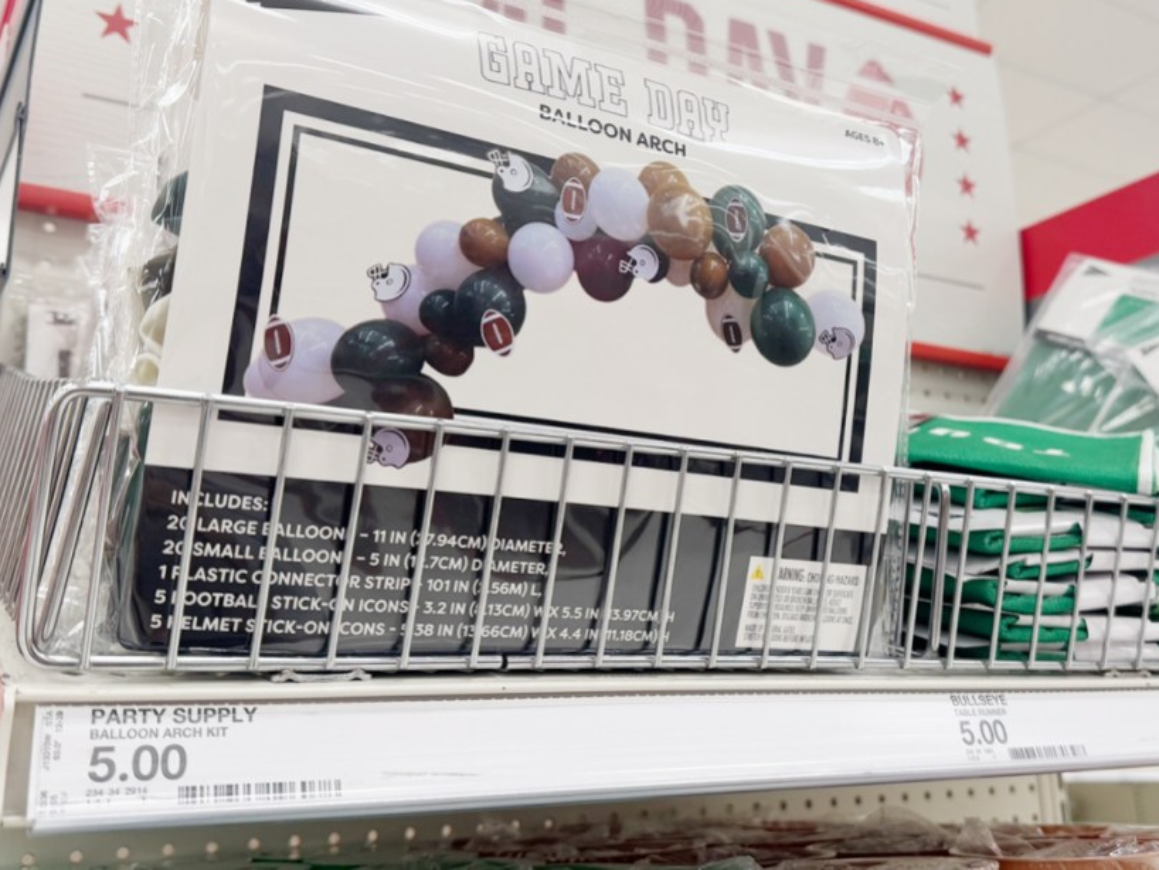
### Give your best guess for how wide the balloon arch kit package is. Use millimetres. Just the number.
261

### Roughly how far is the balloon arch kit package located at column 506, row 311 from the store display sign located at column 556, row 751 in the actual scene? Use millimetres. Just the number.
147

